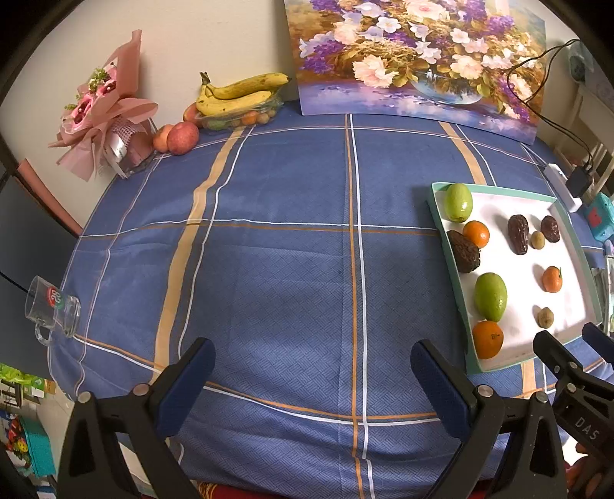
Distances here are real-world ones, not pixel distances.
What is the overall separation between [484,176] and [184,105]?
682mm

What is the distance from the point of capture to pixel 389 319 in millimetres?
219

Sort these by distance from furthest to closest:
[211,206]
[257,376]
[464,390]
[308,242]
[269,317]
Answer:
1. [211,206]
2. [308,242]
3. [269,317]
4. [257,376]
5. [464,390]

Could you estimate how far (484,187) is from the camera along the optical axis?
0.806 feet

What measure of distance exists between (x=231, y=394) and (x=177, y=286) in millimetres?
151

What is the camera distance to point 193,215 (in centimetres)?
31.4

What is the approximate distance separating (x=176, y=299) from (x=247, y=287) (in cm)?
9.7

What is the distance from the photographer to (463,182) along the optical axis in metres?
0.282

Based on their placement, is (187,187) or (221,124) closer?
(187,187)

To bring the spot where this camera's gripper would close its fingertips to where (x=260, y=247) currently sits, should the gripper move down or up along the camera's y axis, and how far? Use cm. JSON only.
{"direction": "up", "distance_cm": 6.2}

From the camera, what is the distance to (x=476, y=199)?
264 mm

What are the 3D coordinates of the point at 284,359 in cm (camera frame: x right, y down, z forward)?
(-2.5, 8.6, 21.4)

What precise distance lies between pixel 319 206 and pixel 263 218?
0.073 meters

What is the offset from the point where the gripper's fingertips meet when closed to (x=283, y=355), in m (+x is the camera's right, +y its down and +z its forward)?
(-0.026, 0.048, 0.085)

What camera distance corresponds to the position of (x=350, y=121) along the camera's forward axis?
0.380 m

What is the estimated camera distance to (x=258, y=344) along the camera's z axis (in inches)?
8.78

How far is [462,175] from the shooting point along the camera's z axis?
28.8cm

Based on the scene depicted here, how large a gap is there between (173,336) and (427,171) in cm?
41.0

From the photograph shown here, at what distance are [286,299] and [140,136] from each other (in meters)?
0.501

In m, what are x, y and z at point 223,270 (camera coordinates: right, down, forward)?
(-0.103, 0.001, 0.265)

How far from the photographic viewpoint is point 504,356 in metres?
0.177

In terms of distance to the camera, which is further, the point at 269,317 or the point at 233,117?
the point at 233,117

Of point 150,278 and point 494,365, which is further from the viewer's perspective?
point 150,278

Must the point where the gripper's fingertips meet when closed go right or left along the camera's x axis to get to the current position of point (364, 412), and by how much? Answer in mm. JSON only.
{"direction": "right", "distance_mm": 49}

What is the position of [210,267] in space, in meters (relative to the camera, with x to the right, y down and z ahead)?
(-0.122, -0.003, 0.270)

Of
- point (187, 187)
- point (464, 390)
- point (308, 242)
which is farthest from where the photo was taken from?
point (187, 187)

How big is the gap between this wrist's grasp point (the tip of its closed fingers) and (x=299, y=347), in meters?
0.096
